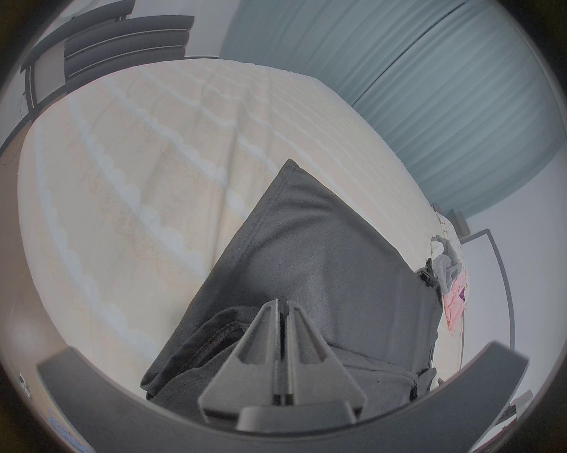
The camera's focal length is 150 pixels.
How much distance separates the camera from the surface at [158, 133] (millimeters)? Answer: roughly 131 millimeters
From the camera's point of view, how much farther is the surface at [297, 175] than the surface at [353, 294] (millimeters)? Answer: roughly 32 millimeters
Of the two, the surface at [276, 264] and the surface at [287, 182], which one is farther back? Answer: the surface at [287, 182]
